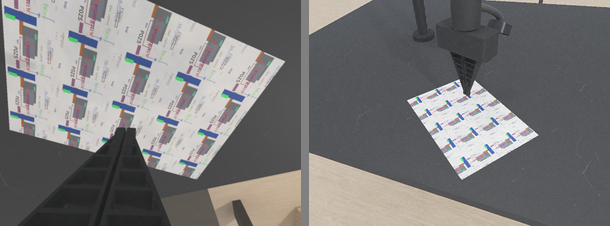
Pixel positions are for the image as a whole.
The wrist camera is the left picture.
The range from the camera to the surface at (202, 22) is 16.8 cm.
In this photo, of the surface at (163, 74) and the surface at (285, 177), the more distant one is the surface at (285, 177).
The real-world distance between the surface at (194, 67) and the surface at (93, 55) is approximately 11.4 cm.
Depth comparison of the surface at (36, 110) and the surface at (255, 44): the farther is the surface at (36, 110).
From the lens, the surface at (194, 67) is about 19.0 cm away.
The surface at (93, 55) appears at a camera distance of 18.4 cm.
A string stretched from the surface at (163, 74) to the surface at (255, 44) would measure 10.3 cm.
